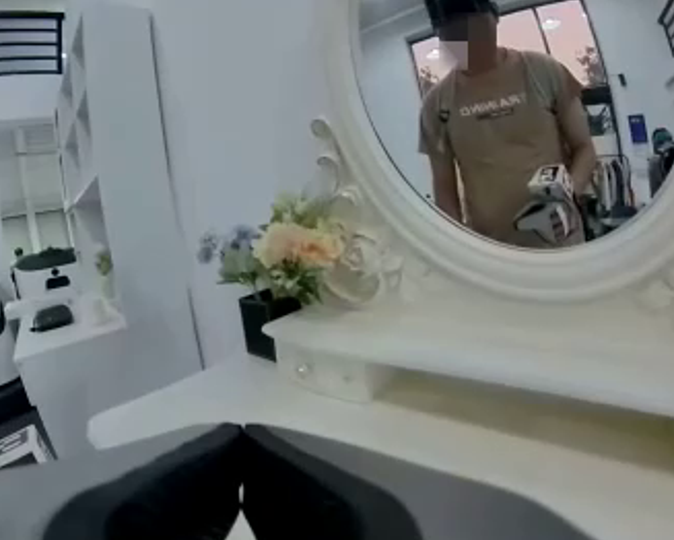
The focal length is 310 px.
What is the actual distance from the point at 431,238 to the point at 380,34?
0.318 metres

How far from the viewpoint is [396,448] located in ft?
1.126

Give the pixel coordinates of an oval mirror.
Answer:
[520,56]

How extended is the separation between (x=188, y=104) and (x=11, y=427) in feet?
7.397

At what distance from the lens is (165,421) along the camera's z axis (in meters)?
0.383

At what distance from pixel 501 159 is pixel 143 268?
3.231 feet

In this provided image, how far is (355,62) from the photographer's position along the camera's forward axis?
17.83 inches

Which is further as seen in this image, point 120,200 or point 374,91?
point 120,200

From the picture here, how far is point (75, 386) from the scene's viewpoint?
70.5cm

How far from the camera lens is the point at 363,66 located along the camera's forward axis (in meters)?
0.455

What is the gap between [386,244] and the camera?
1.573 ft

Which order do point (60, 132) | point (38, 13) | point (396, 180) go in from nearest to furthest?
point (396, 180) → point (60, 132) → point (38, 13)

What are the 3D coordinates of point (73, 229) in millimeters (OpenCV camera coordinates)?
(-1436, -236, 1310)

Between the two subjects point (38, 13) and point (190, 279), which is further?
point (38, 13)

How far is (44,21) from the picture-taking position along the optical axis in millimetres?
1796

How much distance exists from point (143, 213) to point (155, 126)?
1.045 feet

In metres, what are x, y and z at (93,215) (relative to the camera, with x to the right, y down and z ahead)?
(-1.205, -0.290, 1.241)

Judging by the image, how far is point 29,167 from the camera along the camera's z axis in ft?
6.963
